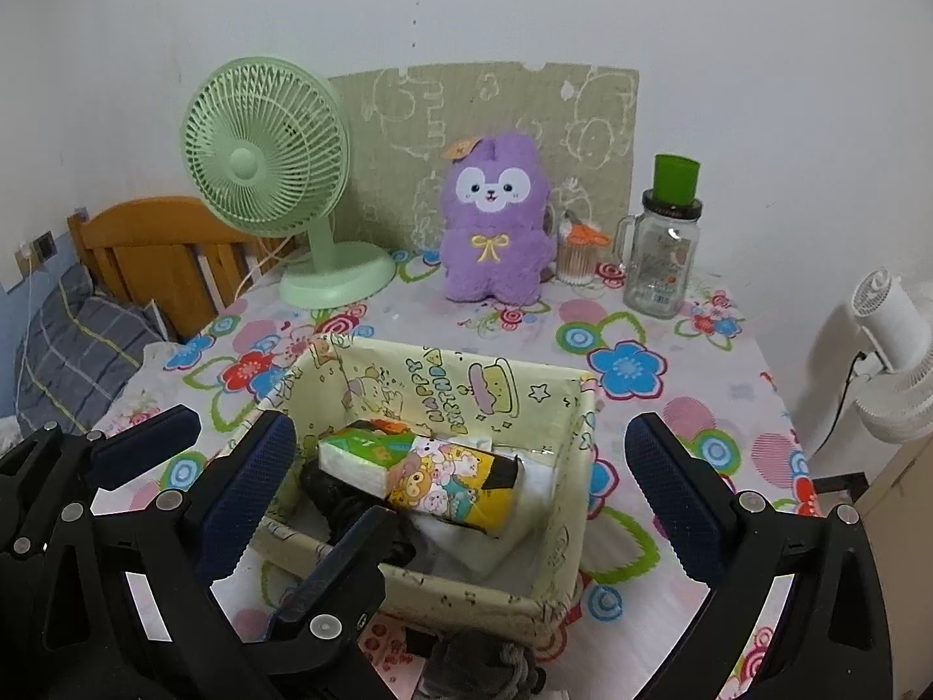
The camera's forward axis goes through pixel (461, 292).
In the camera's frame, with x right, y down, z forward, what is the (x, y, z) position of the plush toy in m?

(0.043, -0.062, 0.454)

